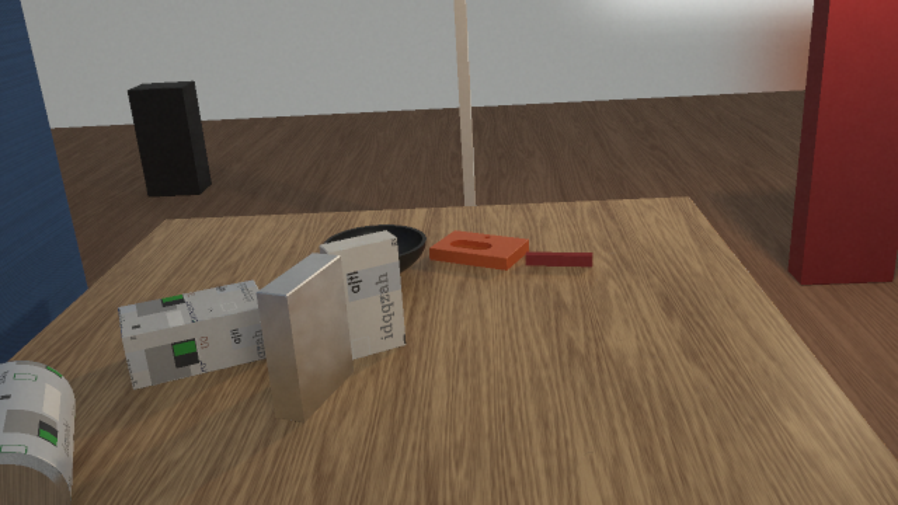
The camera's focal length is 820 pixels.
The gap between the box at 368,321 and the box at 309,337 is 0.01m.
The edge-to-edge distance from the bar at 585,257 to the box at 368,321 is 0.18m.
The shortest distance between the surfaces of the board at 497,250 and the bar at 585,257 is 0.01m.
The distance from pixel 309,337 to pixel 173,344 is 0.13m.
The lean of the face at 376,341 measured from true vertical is 0 degrees.
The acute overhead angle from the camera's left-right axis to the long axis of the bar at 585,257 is 11 degrees.
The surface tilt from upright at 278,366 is 0 degrees.
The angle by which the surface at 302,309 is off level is 90 degrees.
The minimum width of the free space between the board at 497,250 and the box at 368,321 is 0.16m.
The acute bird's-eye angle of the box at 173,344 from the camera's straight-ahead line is 68 degrees.
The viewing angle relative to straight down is 69 degrees.
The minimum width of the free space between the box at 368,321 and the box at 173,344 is 0.04m.
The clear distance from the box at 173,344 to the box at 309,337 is 0.05m.
